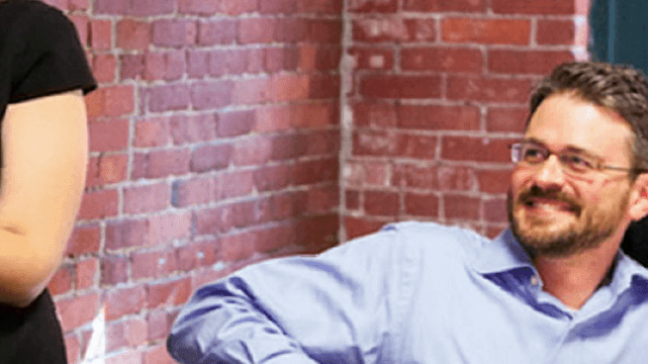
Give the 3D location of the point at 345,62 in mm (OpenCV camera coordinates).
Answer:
(36, -201, 2804)

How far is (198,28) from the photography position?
2.74m

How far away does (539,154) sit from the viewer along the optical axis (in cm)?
256

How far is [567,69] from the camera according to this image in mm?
2613

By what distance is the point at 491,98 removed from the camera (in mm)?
2726

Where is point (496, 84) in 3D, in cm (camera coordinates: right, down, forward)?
(28, -16, 273)

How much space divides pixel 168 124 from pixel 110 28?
0.19m

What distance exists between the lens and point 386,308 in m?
2.52

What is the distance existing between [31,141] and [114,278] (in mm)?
318

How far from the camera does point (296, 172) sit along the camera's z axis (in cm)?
280

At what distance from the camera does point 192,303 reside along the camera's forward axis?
259cm

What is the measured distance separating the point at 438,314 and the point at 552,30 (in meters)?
0.51

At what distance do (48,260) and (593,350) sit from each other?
0.84 metres

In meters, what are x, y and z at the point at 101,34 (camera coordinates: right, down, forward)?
(-0.35, -0.23, 2.64)

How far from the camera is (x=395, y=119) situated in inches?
110

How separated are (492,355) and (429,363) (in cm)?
10

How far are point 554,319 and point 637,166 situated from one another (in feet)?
0.86

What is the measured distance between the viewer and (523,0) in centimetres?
273
